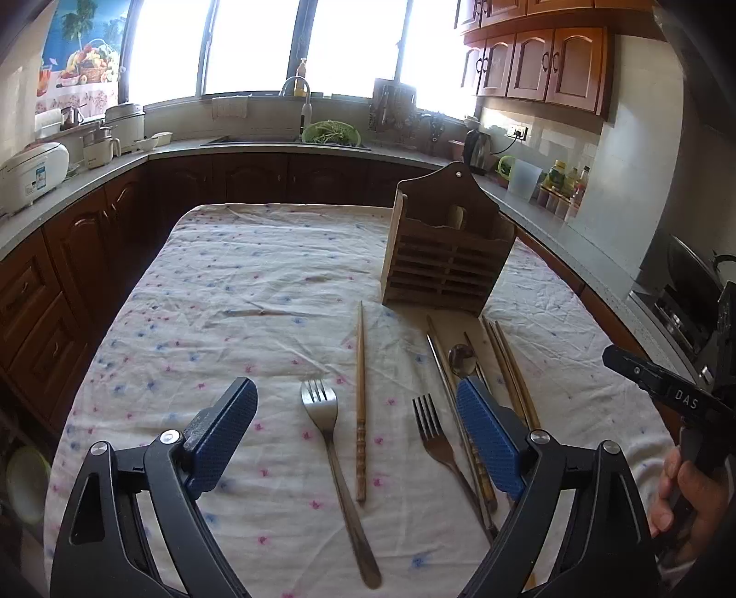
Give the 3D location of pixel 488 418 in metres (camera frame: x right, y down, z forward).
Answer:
(0.045, 0.039, 0.083)

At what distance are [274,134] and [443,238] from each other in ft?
5.152

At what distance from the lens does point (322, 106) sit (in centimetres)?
138.4

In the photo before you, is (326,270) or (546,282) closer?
(326,270)

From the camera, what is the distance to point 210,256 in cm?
38.8

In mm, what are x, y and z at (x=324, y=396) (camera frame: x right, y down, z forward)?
(-24, 78, 226)

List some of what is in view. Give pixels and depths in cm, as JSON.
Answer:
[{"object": "fork", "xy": [333, 455], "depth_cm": 19.5}]

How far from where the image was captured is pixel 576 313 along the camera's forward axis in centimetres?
40.8

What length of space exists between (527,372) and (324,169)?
1131mm

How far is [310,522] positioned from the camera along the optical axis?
149 millimetres

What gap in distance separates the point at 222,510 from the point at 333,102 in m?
1.816

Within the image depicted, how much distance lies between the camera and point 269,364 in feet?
0.838

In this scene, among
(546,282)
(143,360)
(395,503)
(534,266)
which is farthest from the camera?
(534,266)

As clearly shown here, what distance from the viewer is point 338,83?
1415mm

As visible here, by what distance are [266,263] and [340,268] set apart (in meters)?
0.107

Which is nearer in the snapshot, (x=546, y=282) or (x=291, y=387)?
(x=291, y=387)

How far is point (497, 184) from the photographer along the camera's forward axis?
1115 millimetres

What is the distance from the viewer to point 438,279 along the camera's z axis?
0.335 meters
